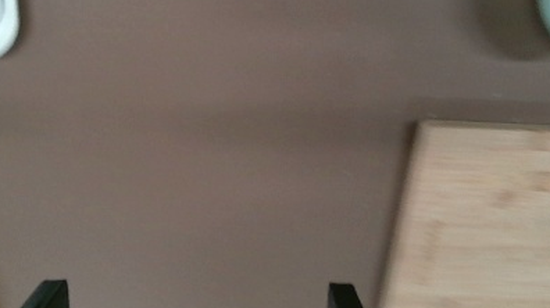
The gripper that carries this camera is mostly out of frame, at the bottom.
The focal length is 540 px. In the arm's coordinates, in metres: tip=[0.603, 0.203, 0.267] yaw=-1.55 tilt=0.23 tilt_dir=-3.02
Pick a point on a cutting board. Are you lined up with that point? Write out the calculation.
Cutting board: at (522, 255)
Spot straight below the gripper: (211, 68)
Gap right in the image ≈ 0.272 m
Gap up in the image ≈ -0.175 m
Image right, in the arm's axes = (cos(yaw), sin(yaw)) = (cos(-1.55), sin(-1.55)) = (0.021, -1.000)
Image up, in the arm's axes = (-sin(yaw), cos(yaw)) = (1.000, 0.021)
Move = gap right × image right + gap up × image up = 0.272 × (0.021, -1.000) + (-0.175) × (1.000, 0.021) = (-0.169, -0.276) m
New position = tip + move = (0.603, 0.203) + (-0.169, -0.276) = (0.434, -0.073) m
Distance to move = √((-0.169)² + (-0.276)²) = 0.324 m
Lined up (within 0.02 m)? 0.324 ≥ 0.02, so no
